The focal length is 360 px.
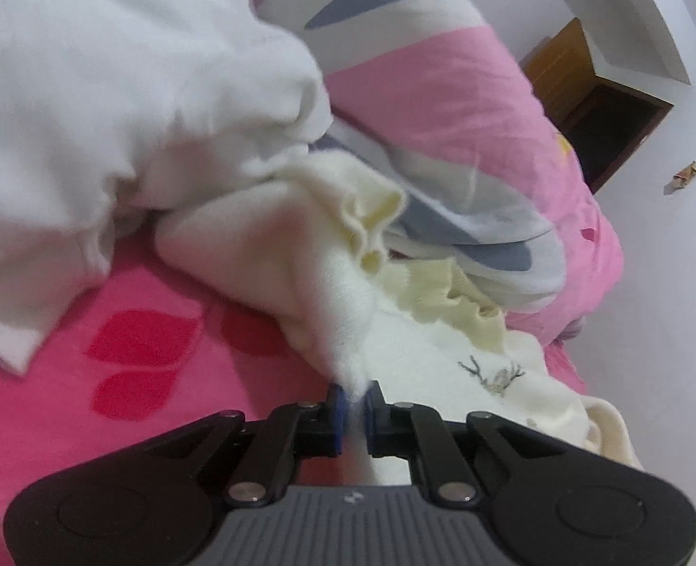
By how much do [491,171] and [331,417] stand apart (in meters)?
0.275

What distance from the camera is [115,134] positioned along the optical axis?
0.093 m

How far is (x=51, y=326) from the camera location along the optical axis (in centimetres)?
11.8

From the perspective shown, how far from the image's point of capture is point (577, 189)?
40.4cm

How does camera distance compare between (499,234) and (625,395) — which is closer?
(499,234)

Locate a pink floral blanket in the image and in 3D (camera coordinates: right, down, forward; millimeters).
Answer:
[112,408], at (-100, 51, 120)

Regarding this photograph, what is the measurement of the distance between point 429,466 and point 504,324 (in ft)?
1.097

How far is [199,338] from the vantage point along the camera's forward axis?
18.0cm

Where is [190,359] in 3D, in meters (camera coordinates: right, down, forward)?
(-0.081, 0.038, 0.167)

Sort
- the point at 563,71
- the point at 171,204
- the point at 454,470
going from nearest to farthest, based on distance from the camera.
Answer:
the point at 454,470 < the point at 171,204 < the point at 563,71

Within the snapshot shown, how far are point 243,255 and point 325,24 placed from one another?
22.5cm

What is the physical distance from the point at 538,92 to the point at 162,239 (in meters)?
2.495

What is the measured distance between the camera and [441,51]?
0.247m

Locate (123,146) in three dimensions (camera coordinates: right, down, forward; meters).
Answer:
(-0.075, -0.047, 0.096)

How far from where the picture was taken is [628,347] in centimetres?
123.5

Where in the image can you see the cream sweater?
(445, 341)

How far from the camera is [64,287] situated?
0.369 ft

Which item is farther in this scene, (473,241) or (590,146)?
(590,146)

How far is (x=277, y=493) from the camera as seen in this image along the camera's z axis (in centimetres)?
6.0
